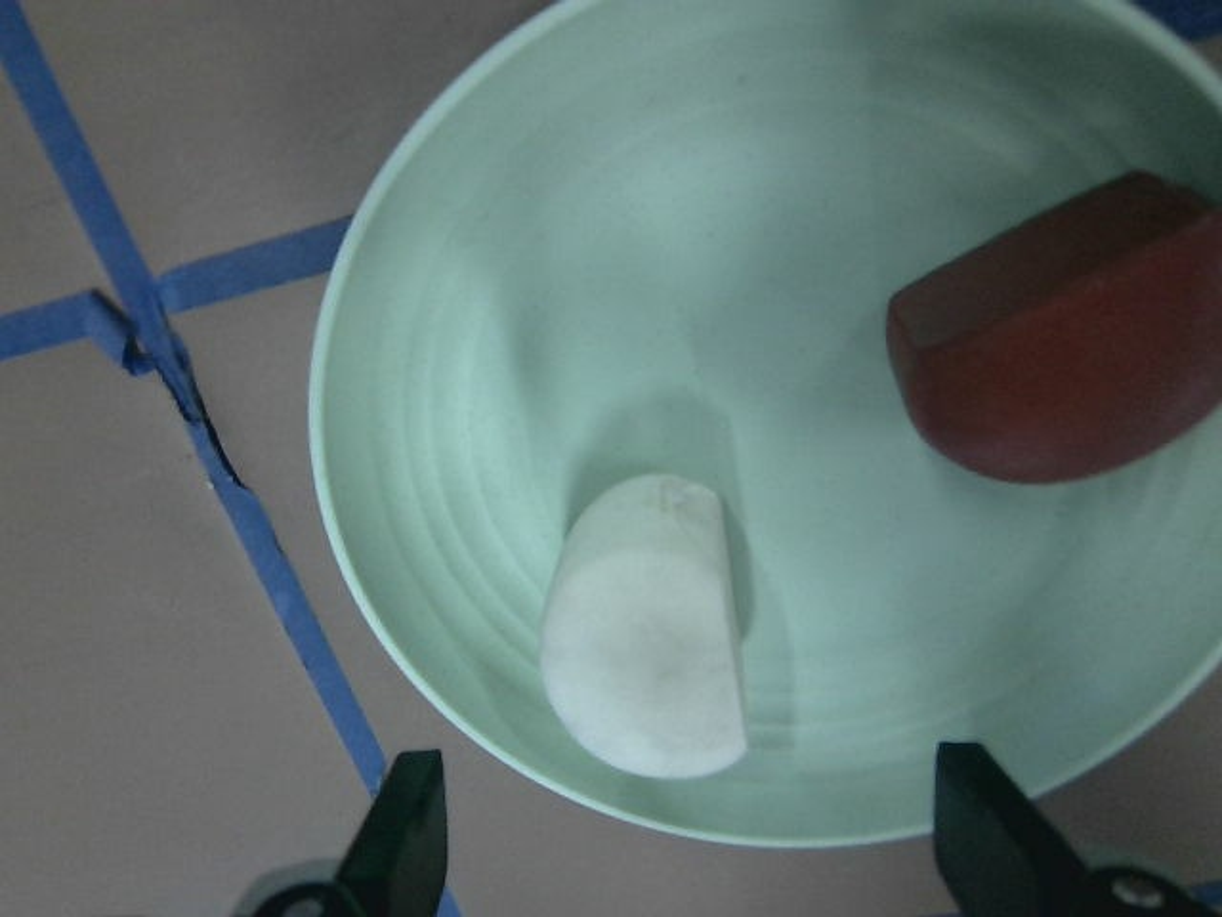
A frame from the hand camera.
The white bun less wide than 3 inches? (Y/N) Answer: Y
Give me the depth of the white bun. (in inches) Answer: The white bun sits about 7.0 inches away.
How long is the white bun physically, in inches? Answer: Roughly 2.6 inches at its longest.
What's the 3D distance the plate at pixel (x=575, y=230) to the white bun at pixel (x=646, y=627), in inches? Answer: About 3.2 inches apart.
